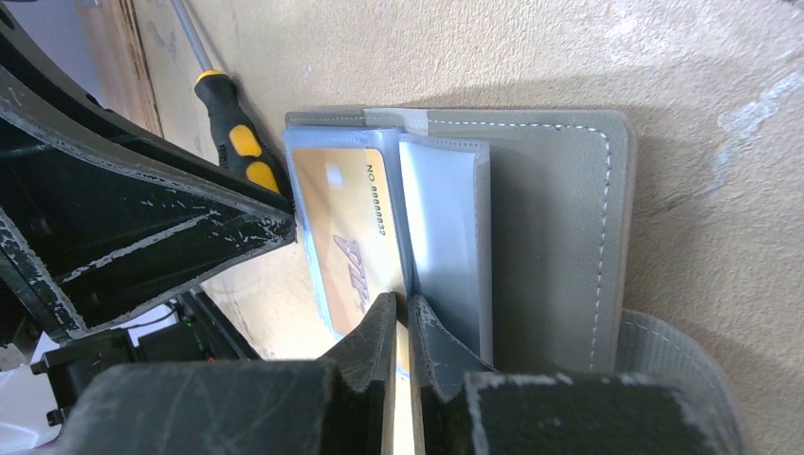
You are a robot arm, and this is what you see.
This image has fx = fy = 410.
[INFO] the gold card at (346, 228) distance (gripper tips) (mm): 35
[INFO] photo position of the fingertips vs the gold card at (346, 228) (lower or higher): lower
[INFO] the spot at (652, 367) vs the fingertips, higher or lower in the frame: lower
